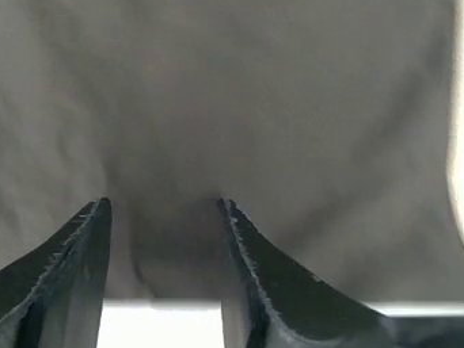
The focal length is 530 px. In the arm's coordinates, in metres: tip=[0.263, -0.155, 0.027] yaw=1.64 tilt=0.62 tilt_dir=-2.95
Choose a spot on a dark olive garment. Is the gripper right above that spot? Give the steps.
Dark olive garment: at (163, 2)
Where the gripper would land: (171, 188)
Offset right in the picture ≈ -0.002 m
Offset up in the picture ≈ 0.056 m
Picture right, in the arm's axes = (cos(yaw), sin(yaw)) = (cos(1.64), sin(1.64)) = (-0.069, 0.998)
Picture up, in the arm's axes = (-sin(yaw), cos(yaw)) = (-0.998, -0.069)
Move = offset right · picture right + offset up · picture up = -0.002 · (-0.069, 0.998) + 0.056 · (-0.998, -0.069) = (-0.056, -0.006) m
Target = tip + move = (0.263, -0.155) + (-0.056, -0.006) = (0.207, -0.161) m
Length of the move = √((-0.056)² + (-0.006)²) = 0.056 m
Lined up (within 0.02 m)? 0.056 ≥ 0.02, so no
